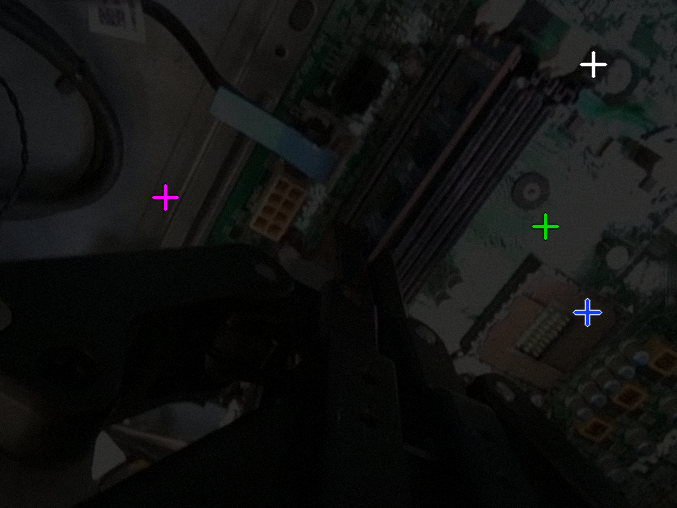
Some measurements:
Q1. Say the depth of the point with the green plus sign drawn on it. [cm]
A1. 18.7 cm.

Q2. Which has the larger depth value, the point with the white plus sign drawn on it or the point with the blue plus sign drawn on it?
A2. The point with the blue plus sign drawn on it.

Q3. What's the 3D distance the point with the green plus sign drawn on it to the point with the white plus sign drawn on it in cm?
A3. 5.6 cm.

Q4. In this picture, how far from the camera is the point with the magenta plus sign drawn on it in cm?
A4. 18.9 cm.

